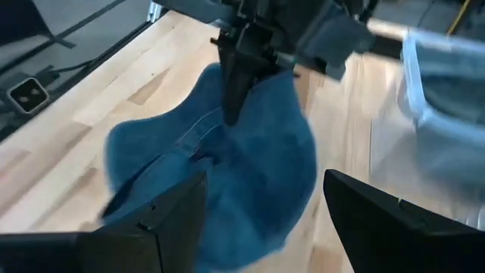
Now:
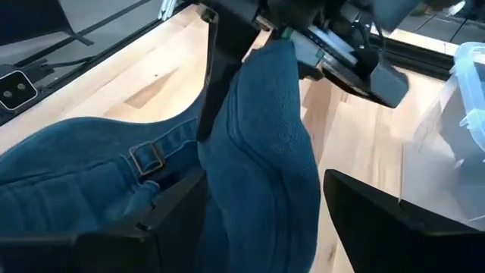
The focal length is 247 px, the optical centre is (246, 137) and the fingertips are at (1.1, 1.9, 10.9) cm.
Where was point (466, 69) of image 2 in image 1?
[409, 58]
